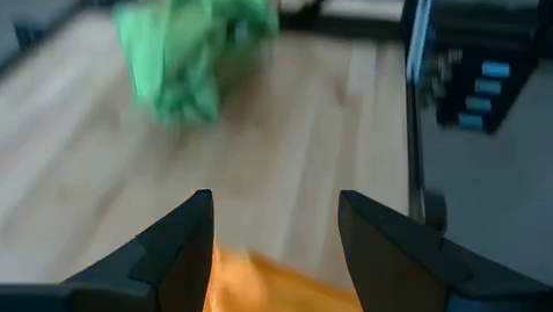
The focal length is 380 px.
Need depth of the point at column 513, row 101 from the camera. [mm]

Roughly 784 mm.

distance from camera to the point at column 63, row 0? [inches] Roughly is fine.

About 103 in.

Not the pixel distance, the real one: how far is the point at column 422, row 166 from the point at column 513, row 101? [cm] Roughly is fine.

My estimate is 38 cm.

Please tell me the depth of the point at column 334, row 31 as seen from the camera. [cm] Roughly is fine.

About 77 cm from the camera.

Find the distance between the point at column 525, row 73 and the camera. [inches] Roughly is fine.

29 in.

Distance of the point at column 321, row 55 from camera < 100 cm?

Yes.

